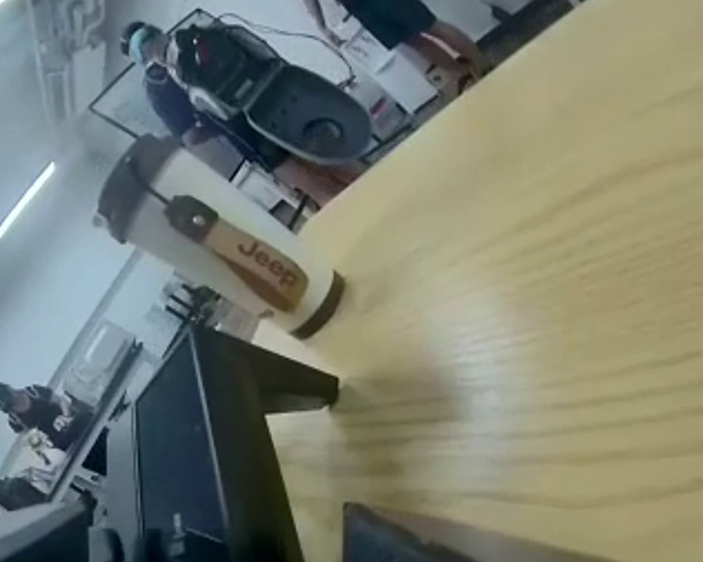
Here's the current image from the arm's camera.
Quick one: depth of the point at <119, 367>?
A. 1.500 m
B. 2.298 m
A
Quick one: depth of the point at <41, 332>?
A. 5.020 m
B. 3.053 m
B
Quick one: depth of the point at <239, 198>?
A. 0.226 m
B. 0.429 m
A
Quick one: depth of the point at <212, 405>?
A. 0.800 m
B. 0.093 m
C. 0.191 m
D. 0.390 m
B
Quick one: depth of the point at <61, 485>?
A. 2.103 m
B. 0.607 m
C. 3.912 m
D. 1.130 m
D
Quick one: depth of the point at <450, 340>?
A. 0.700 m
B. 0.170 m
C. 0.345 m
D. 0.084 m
B
